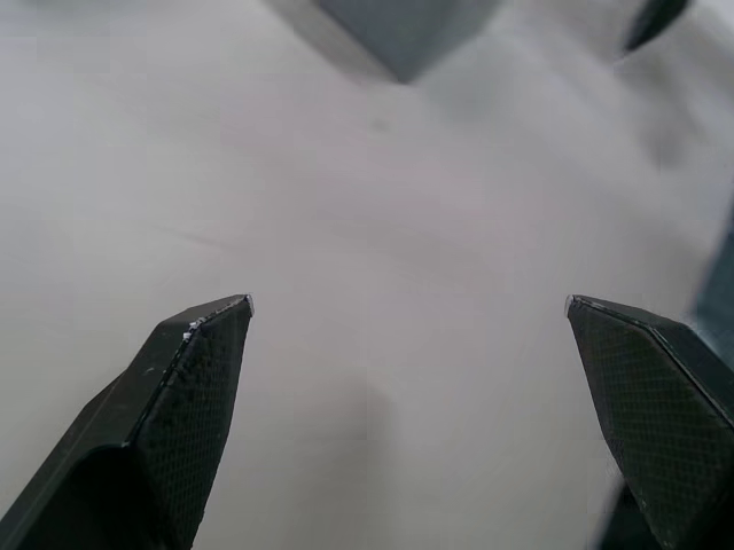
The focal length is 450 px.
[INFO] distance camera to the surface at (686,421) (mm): 62
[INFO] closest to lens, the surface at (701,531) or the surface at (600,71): surface at (701,531)
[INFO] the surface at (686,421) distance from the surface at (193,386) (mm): 72
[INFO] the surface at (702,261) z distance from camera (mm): 215
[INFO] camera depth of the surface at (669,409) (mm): 66
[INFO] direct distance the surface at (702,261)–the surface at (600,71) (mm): 117
